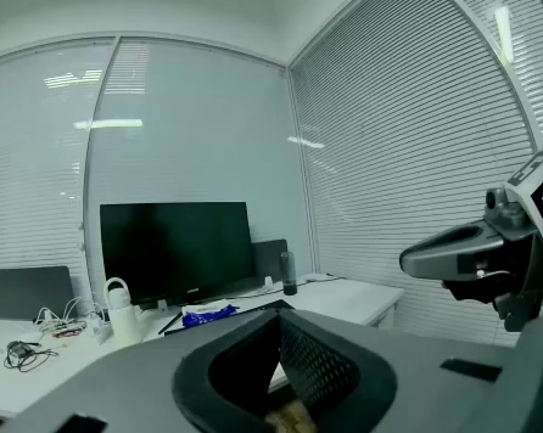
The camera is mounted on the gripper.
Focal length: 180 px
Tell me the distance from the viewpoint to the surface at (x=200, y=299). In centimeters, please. Depth: 79.7 cm.
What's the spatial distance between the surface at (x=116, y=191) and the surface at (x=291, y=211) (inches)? Somewhere around 38.1 in.
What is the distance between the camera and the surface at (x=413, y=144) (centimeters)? Depth: 61.8 cm.
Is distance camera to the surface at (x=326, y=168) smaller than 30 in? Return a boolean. False
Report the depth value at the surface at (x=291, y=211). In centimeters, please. Somewhere near 115.8 cm.
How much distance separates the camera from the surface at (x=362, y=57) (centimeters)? The camera is 75.7 cm from the surface at (x=362, y=57).
